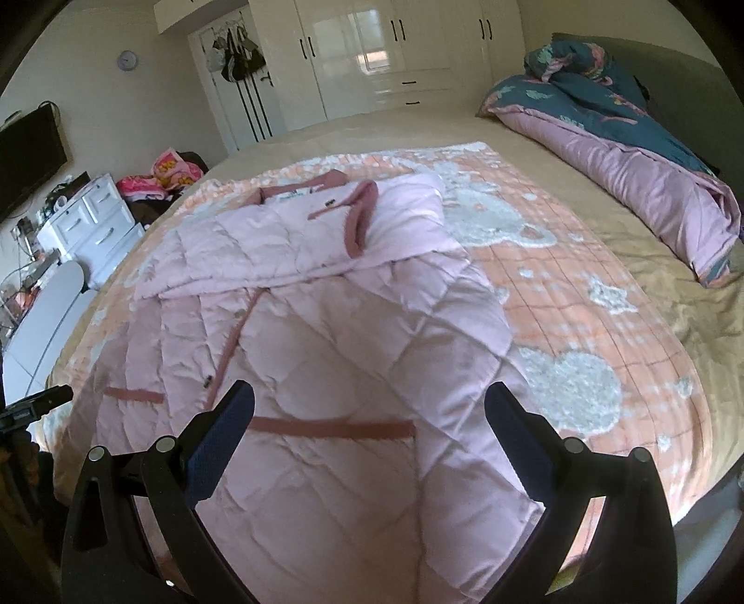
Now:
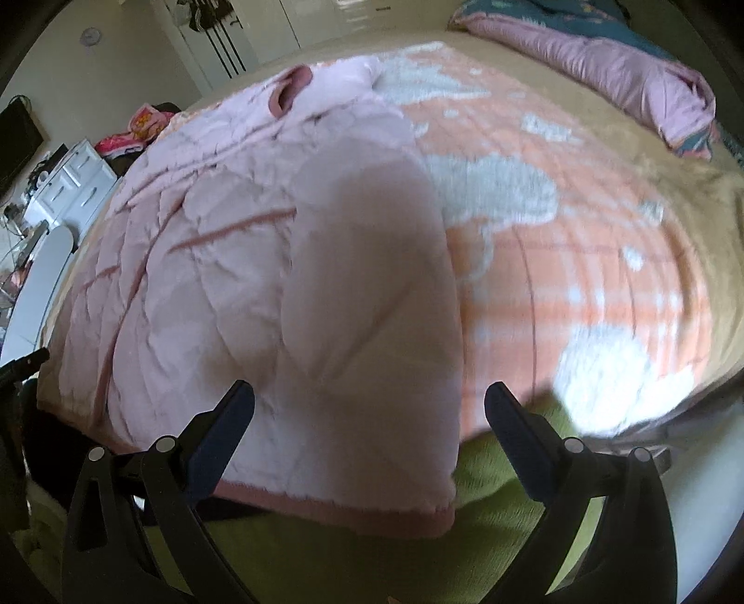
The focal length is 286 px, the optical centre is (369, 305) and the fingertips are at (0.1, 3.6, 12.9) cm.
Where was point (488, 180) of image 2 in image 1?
[572, 384]
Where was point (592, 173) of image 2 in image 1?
[644, 355]
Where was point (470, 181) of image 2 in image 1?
[558, 386]
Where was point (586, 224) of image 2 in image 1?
[638, 423]
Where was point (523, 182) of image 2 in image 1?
[597, 384]
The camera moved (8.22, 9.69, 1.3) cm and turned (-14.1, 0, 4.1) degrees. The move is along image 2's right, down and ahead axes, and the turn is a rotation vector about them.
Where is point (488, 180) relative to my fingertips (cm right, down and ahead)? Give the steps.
Match in image 1: (572, 384)
Lens distortion: too large to triangulate
Depth by eye ≈ 18.2 cm
Right of the camera ≈ 8.7 cm
Down from the camera ≈ -9.2 cm
Offset = (right, down, depth) - fingertips = (8.7, -9.2, 18.2) - (0.1, 3.6, 12.9) = (8.6, -12.8, 5.3) cm
Between the fingers? no
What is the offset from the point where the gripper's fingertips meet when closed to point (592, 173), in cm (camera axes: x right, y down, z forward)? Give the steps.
Match in image 1: (644, 355)
Lens distortion: too large to triangulate
Depth by eye ≈ 16.6 cm
Right of the camera ≈ 18.8 cm
Down from the camera ≈ -11.2 cm
Offset = (right, down, depth) - fingertips = (18.8, -11.2, 16.6) - (0.1, 3.6, 12.9) = (18.7, -14.8, 3.7) cm
Between the fingers? no
